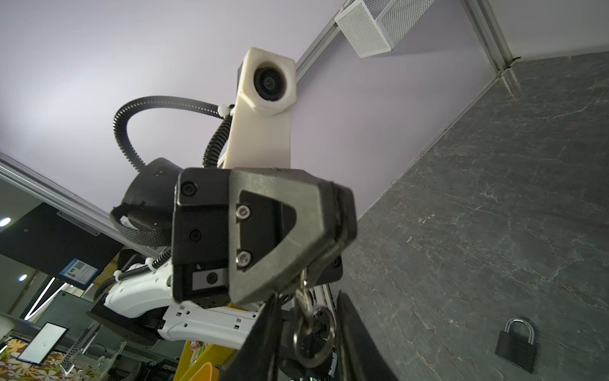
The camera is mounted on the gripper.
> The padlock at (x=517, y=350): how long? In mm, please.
It measures roughly 52 mm.
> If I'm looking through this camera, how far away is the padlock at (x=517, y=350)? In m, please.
Looks like 0.26 m.
